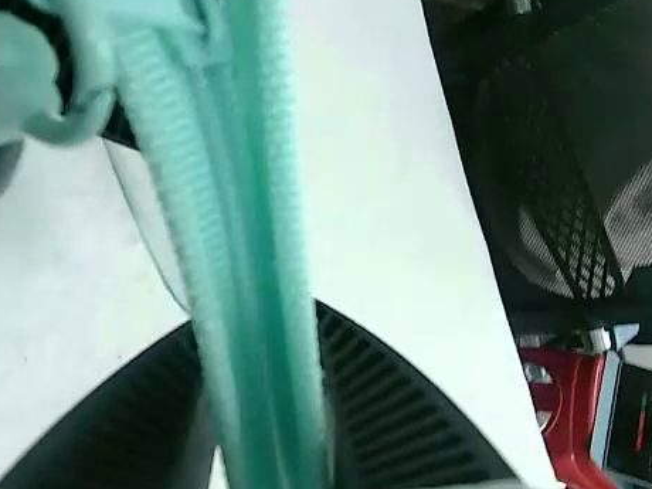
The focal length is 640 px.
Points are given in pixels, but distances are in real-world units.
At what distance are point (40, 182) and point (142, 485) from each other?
0.26 metres

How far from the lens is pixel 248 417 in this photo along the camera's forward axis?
0.348ft

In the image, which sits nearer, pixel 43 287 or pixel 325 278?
pixel 43 287

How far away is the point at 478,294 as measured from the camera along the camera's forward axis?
533 millimetres

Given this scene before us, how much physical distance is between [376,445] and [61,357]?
24.9cm

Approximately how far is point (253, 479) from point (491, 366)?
1.463 feet

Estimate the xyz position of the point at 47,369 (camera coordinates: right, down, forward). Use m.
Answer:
(-0.130, 0.058, 0.297)

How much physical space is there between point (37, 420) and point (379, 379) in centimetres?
23.6

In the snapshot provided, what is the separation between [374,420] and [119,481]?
0.04 meters

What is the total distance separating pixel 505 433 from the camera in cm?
51.9

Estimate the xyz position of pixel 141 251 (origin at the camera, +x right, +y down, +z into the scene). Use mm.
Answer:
(-99, 4, 340)

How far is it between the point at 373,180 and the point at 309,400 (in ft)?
1.24

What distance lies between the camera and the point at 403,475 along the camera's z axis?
8.7 centimetres

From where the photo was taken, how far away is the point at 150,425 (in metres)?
0.10

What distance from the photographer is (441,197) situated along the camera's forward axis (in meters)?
0.53

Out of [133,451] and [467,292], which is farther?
[467,292]

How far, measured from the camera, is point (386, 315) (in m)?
0.46

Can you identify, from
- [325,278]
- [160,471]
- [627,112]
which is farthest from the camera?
[627,112]

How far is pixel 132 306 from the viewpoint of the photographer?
331 mm

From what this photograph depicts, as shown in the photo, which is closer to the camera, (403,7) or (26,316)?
(26,316)

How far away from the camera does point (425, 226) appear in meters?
0.51

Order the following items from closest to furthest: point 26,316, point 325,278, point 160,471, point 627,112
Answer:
1. point 160,471
2. point 26,316
3. point 325,278
4. point 627,112

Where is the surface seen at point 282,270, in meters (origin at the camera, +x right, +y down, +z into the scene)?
(-0.007, 0.004, 0.104)
